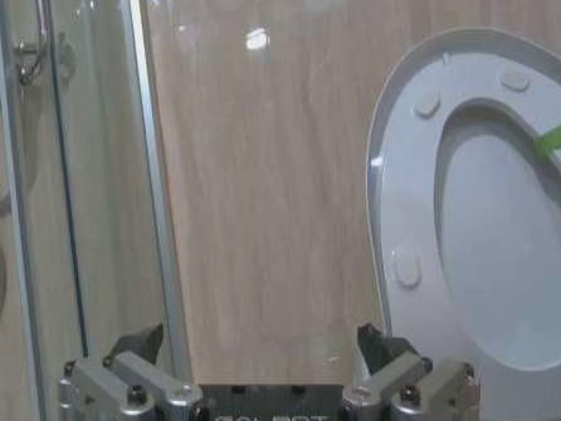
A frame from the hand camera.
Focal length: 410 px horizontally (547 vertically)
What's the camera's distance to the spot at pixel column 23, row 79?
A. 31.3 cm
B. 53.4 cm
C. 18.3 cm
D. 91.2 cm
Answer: B.
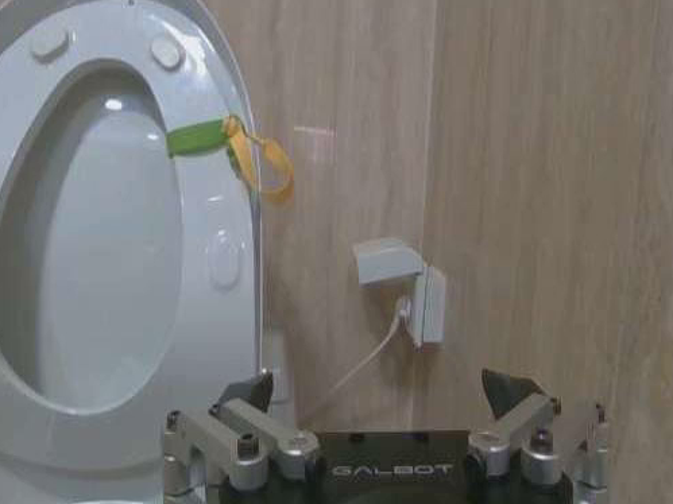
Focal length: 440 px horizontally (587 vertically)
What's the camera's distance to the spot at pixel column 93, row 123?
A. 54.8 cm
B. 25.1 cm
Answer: A.
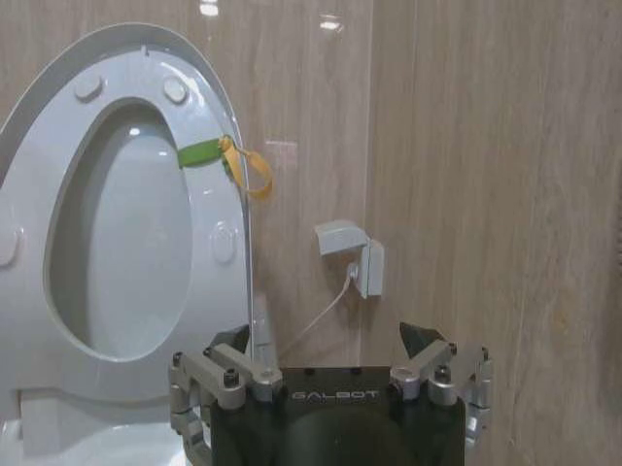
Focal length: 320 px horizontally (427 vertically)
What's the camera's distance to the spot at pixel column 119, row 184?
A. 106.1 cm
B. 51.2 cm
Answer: B.
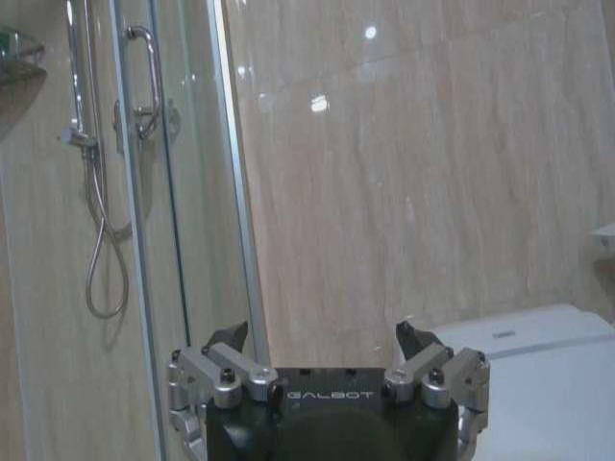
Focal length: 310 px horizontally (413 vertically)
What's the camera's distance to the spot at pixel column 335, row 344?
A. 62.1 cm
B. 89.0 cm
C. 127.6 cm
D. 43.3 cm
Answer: B.
